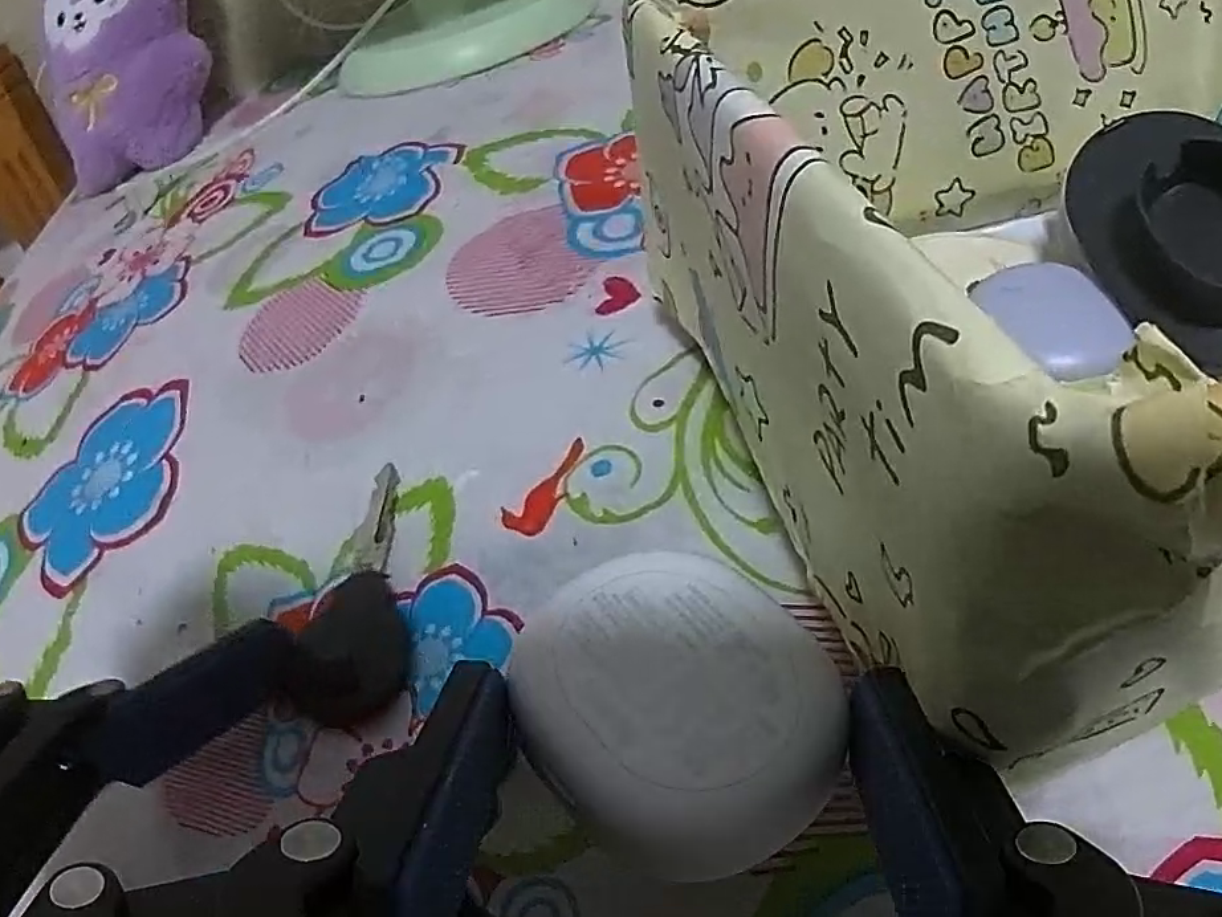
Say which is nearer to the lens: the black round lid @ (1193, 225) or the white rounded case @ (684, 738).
The white rounded case, it seems.

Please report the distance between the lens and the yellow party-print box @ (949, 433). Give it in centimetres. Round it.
Approximately 7cm.

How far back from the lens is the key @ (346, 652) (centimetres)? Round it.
About 17cm from the camera.

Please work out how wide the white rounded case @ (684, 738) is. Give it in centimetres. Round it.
Around 4cm, I'd say.

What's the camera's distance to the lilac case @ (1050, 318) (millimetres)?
Roughly 167mm from the viewpoint.

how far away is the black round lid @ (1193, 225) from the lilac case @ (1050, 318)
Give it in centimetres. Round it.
The distance is about 4cm.

